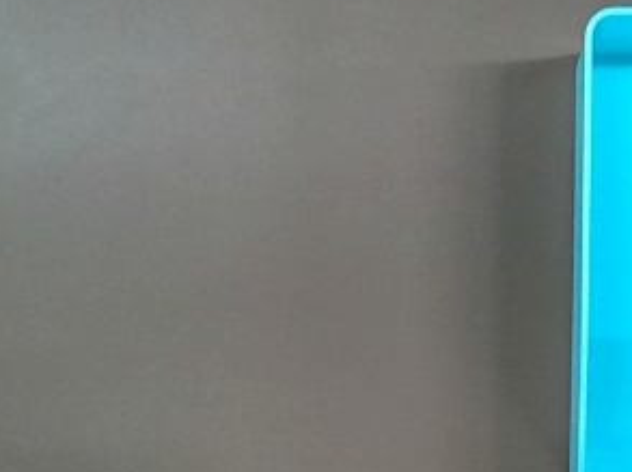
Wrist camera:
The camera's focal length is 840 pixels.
the spot at pixel <473, 154> z distance from camera ... 54.9 cm.
the spot at pixel <42, 156> distance from viewpoint ... 59.8 cm.
the spot at pixel <473, 154> → the spot at pixel <214, 417> length ... 25.7 cm.
the spot at pixel <26, 358> z distance from camera ... 61.5 cm.
the spot at pixel <193, 399> z distance from camera ... 59.8 cm.
closest between the spot at pixel <581, 451> and the spot at pixel <31, 162> ... The spot at pixel <581, 451>.
